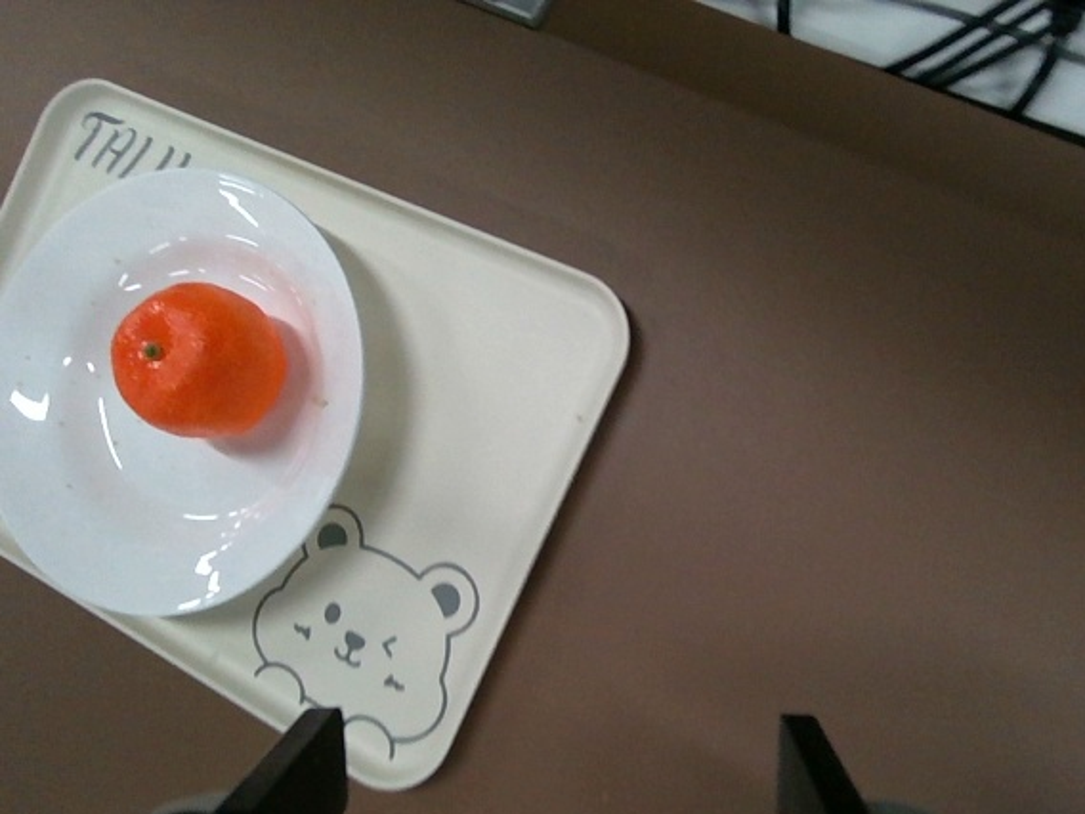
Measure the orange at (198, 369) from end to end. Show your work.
Actual span ~ 7.2 cm
Edges: (198, 283), (198, 436)
Span in pixels = 436 - 283 = 153 px
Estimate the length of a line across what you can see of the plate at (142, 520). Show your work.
Actual span ~ 23.1 cm
Edges: (181, 171), (181, 614)
Span in pixels = 614 - 171 = 443 px
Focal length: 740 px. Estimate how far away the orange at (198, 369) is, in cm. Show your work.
Depth = focal length * actual span / span in pixels = 740 * 7.2 / 153 = 34.8 cm
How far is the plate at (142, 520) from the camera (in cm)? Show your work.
Depth = focal length * actual span / span in pixels = 740 * 23.1 / 443 = 38.6 cm
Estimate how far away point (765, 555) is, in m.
0.333
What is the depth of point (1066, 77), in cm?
32.7
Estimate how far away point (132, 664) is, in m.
0.399
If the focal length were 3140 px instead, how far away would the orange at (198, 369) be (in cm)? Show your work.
Depth = focal length * actual span / span in pixels = 3140 * 7.2 / 153 = 147.8 cm
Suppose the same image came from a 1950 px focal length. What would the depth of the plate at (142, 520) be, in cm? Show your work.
Depth = focal length * actual span / span in pixels = 1950 * 23.1 / 443 = 101.7 cm
